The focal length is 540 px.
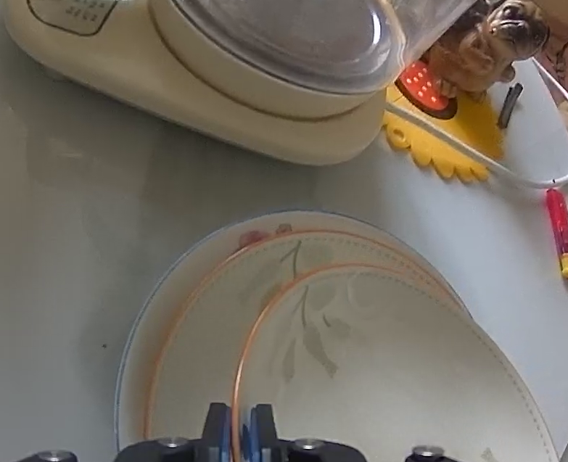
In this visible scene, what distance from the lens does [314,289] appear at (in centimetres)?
21.6

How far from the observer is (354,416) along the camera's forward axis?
0.682 feet

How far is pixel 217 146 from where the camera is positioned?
30.1 cm

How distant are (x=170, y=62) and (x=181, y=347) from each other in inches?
5.85

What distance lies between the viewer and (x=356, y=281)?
8.68 inches

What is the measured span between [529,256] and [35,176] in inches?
13.87

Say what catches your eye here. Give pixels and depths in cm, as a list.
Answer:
- white plate [387,386]: 21.6 cm

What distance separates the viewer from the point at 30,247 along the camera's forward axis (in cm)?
23.0

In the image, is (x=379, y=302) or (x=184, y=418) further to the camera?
(x=379, y=302)

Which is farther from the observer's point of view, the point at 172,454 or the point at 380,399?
the point at 380,399

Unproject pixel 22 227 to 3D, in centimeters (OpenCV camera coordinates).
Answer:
(-11.9, -0.4, 23.1)

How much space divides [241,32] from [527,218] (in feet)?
0.949

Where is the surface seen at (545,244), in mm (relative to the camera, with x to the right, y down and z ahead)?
(217, 6, 420)

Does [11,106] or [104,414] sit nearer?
[104,414]

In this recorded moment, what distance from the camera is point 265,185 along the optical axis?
1.002ft

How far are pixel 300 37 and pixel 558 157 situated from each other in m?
0.356

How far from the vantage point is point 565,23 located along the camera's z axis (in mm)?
1536

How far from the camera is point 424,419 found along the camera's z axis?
217 millimetres
